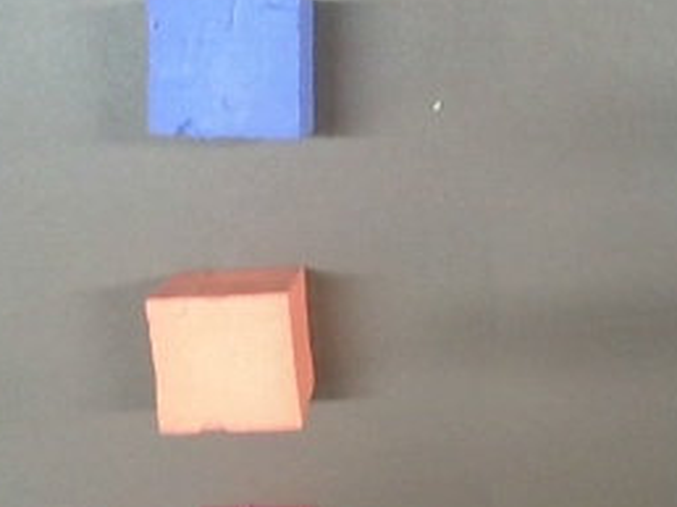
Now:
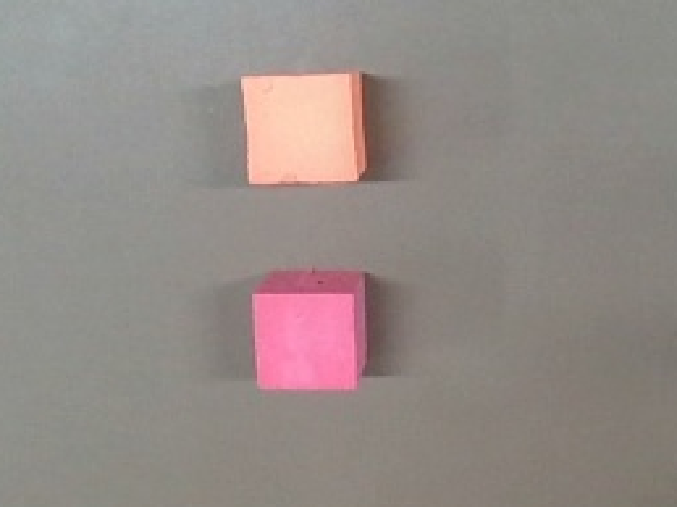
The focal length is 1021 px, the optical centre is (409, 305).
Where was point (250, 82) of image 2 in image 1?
[157, 306]
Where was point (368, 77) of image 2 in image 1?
[315, 275]
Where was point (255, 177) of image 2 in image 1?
[168, 424]
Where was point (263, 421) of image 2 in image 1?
out of view
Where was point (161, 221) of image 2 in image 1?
[55, 453]
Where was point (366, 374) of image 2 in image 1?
out of view
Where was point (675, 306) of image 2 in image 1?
out of view
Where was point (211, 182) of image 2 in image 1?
[117, 404]
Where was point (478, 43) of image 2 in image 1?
[454, 228]
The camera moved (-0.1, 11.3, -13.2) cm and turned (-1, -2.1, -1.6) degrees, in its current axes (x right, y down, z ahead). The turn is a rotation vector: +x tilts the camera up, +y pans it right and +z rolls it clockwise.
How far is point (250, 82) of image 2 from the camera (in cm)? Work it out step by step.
Match in image 1: (157, 306)
Lens distortion: small
Without the rotation = (157, 306) rotated by (1, 2.1, 1.6) degrees = (197, 282)
Parallax in y = 282 - 82 = 200 px
Pixels from centre = 282 - 305 = -23 px
Depth = (focal length × move down - pixels from centre × move ahead) / parallax = (1021 × 11.3 - (-23) × (-13.2)) / 200 = (11537.3 - 303.6) / 200 = 11233.7 / 200 = 56.2 cm
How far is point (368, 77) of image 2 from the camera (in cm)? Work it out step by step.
Match in image 1: (315, 275)
Lens distortion: small
Without the rotation = (315, 275) rotated by (1, 2.1, 1.6) degrees = (354, 255)
Parallax in y = 255 - 77 = 178 px
Pixels from centre = 255 - 305 = -50 px
Depth = (focal length × move down - pixels from centre × move ahead) / parallax = (1021 × 11.3 - (-50) × (-13.2)) / 178 = (11537.3 - 660) / 178 = 10877.3 / 178 = 61.1 cm
